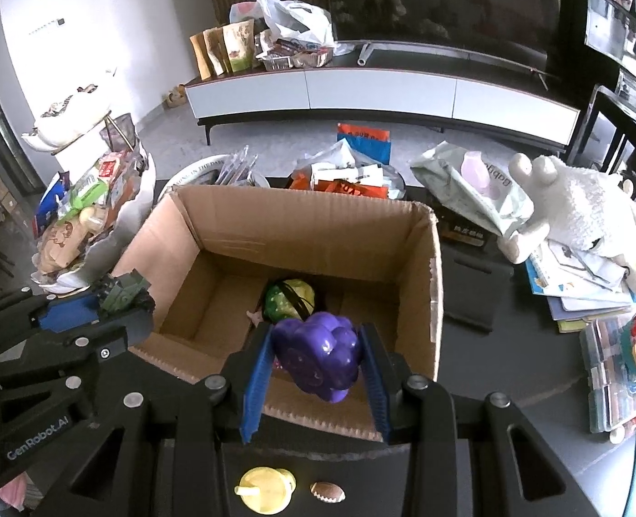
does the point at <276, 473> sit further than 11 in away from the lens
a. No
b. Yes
a
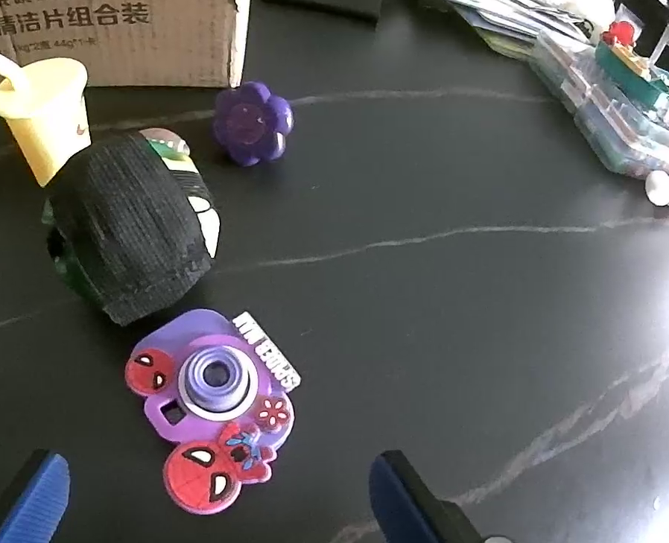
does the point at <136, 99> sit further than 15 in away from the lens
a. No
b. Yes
a
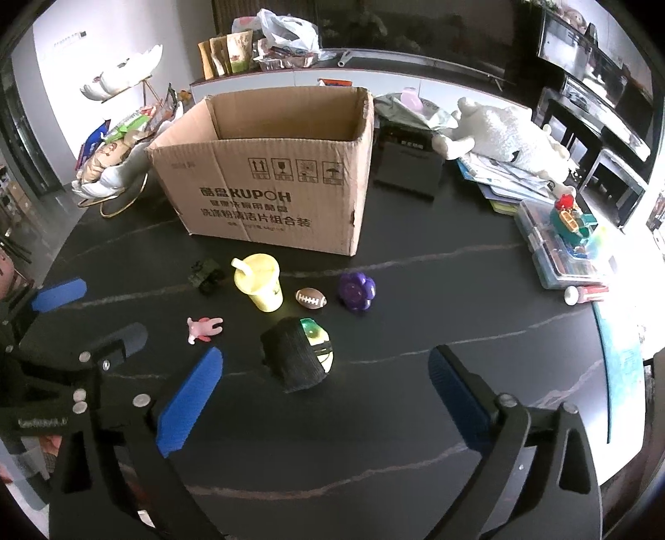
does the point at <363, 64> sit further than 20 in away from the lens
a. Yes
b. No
a
